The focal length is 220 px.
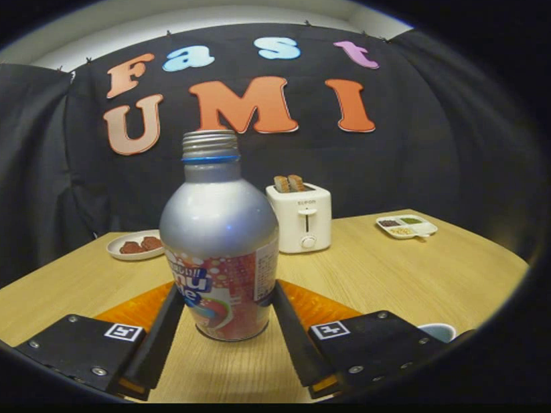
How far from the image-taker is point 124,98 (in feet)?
2.22

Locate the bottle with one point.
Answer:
(219, 245)

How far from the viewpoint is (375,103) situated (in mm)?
723

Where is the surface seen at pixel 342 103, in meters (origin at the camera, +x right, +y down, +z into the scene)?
(0.280, -0.437, 0.725)

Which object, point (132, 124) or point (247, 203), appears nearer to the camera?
point (247, 203)

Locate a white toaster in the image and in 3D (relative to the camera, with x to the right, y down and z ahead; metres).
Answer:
[301, 217], at (0.054, 0.024, 0.443)

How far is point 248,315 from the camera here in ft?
0.40

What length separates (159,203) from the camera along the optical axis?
800 millimetres

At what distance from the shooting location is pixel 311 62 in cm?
68.1

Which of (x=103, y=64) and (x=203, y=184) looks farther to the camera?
(x=103, y=64)

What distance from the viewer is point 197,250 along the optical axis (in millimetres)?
94

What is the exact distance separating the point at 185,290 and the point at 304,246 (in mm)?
361

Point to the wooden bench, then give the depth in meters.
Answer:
(389, 279), 0.339 meters

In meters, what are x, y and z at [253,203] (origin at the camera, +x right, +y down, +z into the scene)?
(-0.011, -0.002, 0.109)

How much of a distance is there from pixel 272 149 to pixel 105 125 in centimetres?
76.0

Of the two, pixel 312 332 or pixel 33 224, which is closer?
pixel 312 332

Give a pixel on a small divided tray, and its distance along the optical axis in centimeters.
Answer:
[406,226], 54.7 centimeters

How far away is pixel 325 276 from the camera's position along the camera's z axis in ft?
1.24

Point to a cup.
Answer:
(437,331)

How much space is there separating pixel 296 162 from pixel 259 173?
14.4 cm

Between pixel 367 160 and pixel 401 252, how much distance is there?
1.534 feet

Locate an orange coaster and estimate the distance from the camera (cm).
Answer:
(321, 305), 11.0 cm

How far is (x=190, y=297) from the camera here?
11.0cm
